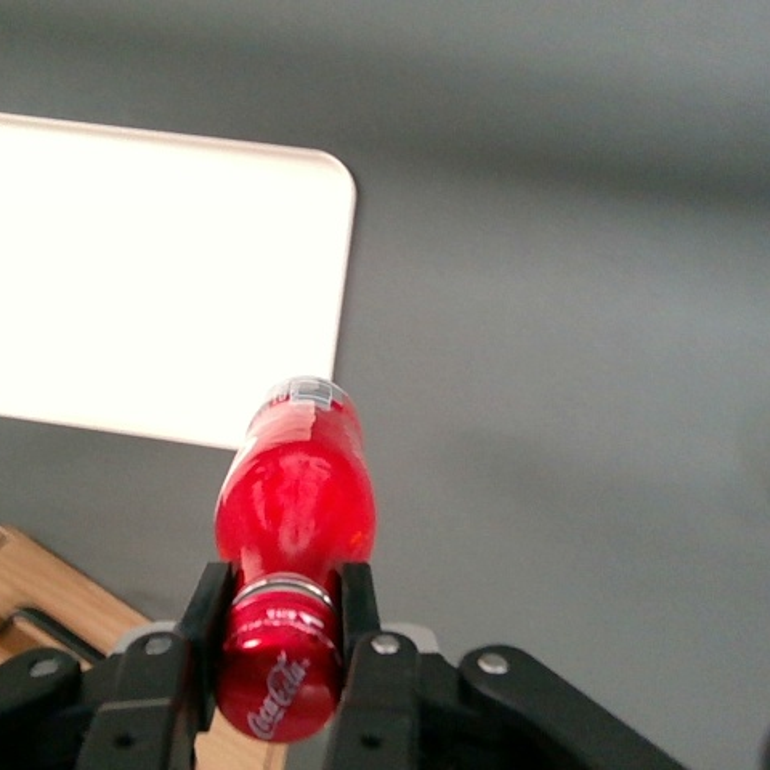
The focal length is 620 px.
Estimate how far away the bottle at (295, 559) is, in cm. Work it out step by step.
Physical span ≈ 3.9 cm
Opposite edges: (223, 559), (366, 559)
Span in pixels = 366 - 223 = 143 px
Distance from the camera = focal length · physical span / span in pixels = 620 · 3.9 / 143 = 16.9 cm
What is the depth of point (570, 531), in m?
0.567
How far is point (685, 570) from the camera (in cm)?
56.7
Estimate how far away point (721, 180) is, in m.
0.516
